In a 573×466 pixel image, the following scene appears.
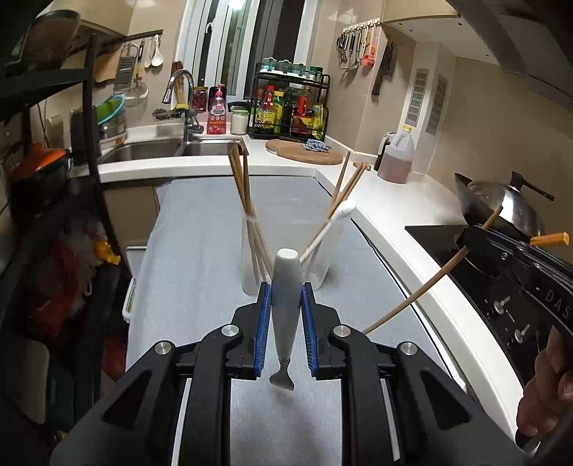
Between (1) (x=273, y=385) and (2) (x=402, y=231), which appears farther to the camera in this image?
(2) (x=402, y=231)

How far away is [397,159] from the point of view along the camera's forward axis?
77.1 cm

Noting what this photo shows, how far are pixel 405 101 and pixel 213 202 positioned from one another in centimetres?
95.2

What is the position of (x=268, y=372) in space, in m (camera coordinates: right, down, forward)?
(-0.025, 0.185, 0.250)

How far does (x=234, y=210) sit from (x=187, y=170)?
0.270m

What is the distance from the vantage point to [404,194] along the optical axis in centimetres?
74.2

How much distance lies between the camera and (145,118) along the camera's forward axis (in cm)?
92.4

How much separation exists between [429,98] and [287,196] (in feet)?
2.526

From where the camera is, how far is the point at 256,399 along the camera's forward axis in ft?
0.712

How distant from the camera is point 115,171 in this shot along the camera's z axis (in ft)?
1.861

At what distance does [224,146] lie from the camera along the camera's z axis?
1.008 metres

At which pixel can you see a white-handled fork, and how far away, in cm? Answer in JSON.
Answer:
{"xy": [285, 298], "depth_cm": 11.3}

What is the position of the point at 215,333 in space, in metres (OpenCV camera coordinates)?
(-0.027, 0.038, 0.075)

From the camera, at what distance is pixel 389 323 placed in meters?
0.337

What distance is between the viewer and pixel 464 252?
127 millimetres

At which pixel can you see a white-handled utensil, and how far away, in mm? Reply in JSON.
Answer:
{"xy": [331, 224], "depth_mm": 317}

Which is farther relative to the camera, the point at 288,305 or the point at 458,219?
the point at 458,219

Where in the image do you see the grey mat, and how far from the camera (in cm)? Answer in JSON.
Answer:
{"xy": [201, 251], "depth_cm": 41.8}

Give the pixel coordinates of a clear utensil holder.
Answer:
(324, 251)

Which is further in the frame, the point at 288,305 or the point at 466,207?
the point at 466,207

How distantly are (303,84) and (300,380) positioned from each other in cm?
125.4
